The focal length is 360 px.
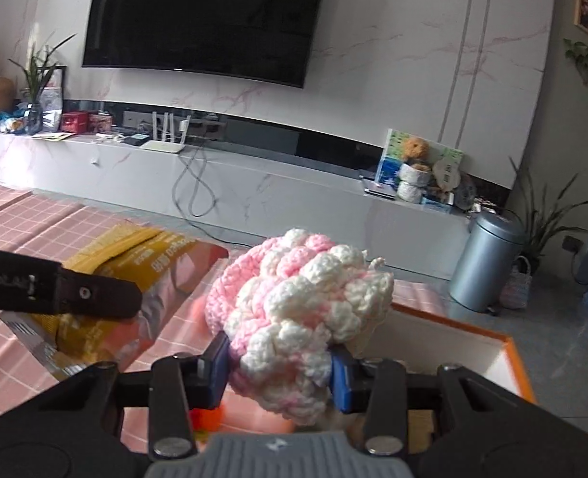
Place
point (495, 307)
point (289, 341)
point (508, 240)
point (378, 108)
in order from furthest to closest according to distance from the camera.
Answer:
point (378, 108) > point (495, 307) > point (508, 240) > point (289, 341)

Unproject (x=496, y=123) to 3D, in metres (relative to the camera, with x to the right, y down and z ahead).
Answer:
(1.016, -0.585, 1.540)

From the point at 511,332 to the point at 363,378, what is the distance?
158.8 cm

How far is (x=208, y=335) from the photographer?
1.376ft

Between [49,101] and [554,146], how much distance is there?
2901mm

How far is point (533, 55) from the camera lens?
135.9 centimetres

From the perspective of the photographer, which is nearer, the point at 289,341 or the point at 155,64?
the point at 289,341

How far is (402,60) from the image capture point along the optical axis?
150.5 cm

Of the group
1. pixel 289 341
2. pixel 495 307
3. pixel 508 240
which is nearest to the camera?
pixel 289 341

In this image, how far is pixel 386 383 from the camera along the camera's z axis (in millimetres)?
87

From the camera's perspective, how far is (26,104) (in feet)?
5.624

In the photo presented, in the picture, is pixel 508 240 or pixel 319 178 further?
pixel 319 178

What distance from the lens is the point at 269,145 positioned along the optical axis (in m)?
1.764

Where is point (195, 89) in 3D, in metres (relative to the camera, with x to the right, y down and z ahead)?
(-0.492, -0.764, 1.682)

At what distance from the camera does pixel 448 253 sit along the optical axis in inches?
62.50

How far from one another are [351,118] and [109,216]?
1297mm

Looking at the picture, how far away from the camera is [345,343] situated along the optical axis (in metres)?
0.137

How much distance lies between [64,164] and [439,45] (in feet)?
6.560

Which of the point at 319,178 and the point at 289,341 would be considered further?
the point at 319,178

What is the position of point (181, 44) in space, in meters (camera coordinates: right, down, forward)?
(-0.527, -0.937, 1.489)

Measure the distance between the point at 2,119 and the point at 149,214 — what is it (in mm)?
1296

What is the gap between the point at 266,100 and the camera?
65.69 inches

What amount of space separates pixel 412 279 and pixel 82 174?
5.681 ft
